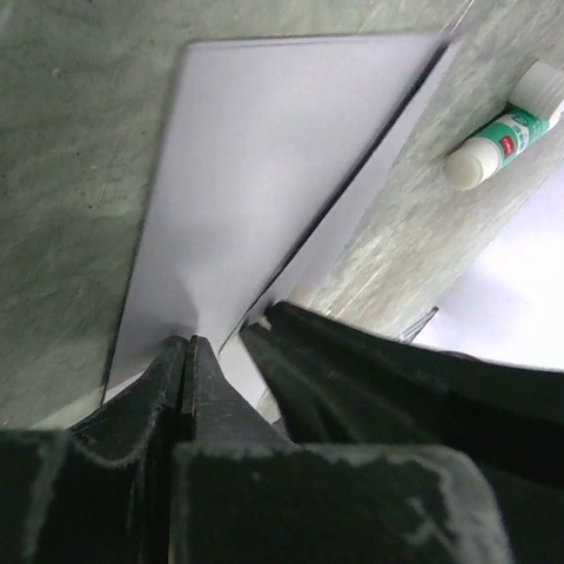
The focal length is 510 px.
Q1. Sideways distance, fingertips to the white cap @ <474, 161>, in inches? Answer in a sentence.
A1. My estimate is 4.7 inches right.

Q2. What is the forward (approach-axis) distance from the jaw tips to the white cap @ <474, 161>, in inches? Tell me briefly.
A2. The white cap @ <474, 161>: 3.8 inches.

